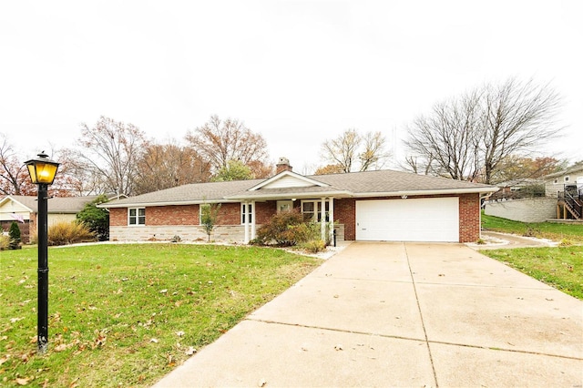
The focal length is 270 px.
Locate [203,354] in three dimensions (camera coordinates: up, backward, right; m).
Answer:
(-1.85, -3.09, -1.01)

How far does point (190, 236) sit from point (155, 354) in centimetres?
1455

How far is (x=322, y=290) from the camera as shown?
561 cm

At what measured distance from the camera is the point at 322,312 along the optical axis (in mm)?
4340

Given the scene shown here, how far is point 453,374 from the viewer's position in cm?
263

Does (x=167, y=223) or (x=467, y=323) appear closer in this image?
(x=467, y=323)

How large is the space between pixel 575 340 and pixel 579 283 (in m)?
3.48

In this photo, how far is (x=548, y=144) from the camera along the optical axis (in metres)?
19.3

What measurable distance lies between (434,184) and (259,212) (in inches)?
372

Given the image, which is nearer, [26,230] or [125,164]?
[26,230]

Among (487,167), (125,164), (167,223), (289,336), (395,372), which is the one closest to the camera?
(395,372)

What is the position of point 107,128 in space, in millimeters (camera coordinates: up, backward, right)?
(7179, -29656, -20231)

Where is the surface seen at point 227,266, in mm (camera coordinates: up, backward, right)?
(-2101, -7805, -1863)

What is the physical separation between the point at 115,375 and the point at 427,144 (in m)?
26.6

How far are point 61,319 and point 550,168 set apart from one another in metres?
28.4

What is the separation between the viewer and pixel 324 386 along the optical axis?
2482 mm

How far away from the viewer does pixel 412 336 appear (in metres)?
3.45

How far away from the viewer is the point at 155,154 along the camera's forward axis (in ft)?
106

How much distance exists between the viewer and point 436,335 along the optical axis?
3.48m

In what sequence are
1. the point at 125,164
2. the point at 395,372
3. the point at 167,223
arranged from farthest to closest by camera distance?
1. the point at 125,164
2. the point at 167,223
3. the point at 395,372

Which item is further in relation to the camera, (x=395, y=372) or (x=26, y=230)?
(x=26, y=230)

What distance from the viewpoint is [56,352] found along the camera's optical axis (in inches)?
124

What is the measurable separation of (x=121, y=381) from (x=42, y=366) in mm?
1070
